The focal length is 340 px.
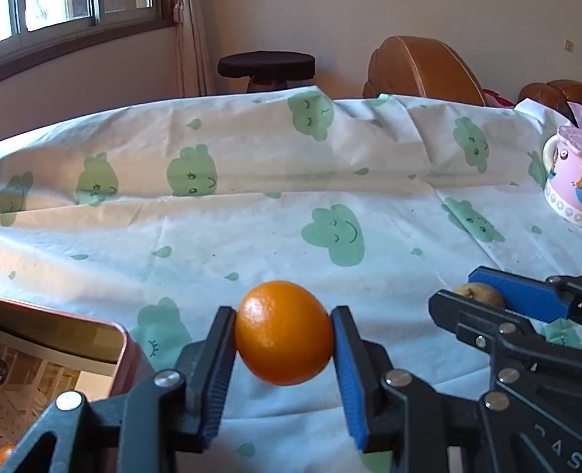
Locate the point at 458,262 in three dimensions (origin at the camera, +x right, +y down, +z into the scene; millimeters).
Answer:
(118, 18, 213)

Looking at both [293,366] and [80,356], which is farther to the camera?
[80,356]

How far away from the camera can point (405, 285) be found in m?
0.20

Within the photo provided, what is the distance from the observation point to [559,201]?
0.27 m

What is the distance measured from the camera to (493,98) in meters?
1.23

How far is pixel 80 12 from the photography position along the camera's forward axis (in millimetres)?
1115

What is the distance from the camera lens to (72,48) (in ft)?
3.40

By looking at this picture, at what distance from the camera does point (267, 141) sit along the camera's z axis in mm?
286

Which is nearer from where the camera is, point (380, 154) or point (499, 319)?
point (499, 319)

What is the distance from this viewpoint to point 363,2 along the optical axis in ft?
5.91

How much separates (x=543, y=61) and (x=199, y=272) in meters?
2.84

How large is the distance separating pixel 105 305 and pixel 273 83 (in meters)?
1.89

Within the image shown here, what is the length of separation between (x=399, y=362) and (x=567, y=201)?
11.04 inches

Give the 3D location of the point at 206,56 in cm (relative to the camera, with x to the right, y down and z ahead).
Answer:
(-56.5, -121.6, 196.6)

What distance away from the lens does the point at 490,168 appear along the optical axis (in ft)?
1.01

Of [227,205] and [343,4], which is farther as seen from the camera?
[343,4]

